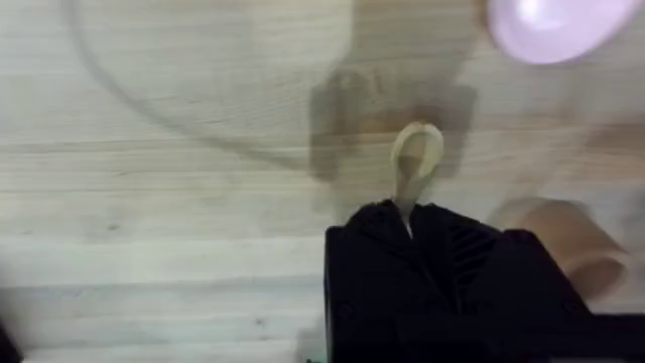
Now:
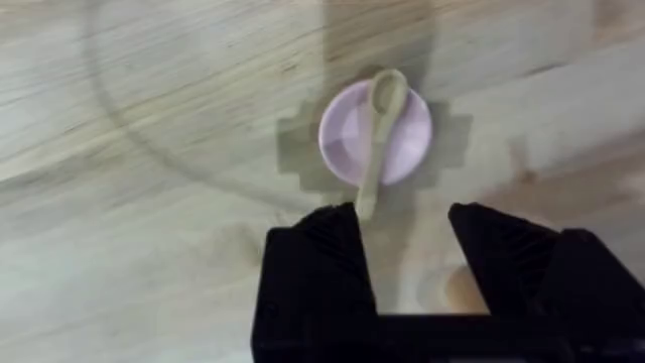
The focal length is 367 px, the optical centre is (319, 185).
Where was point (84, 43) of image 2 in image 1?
out of view
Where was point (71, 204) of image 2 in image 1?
out of view
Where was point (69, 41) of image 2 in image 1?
out of view
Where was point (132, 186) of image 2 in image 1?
out of view
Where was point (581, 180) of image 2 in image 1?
out of view
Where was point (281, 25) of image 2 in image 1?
out of view
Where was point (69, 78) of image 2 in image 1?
out of view
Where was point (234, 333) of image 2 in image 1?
[272, 209]
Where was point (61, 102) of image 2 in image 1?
out of view
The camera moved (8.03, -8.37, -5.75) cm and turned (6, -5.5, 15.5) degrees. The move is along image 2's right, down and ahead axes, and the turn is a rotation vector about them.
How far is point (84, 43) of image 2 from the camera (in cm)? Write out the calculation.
In image 1: out of view, so can't triangulate
Depth by eye ≈ 22.5 cm
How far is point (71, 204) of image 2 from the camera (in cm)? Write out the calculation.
In image 1: out of view, so can't triangulate
Depth by eye ≈ 27.4 cm
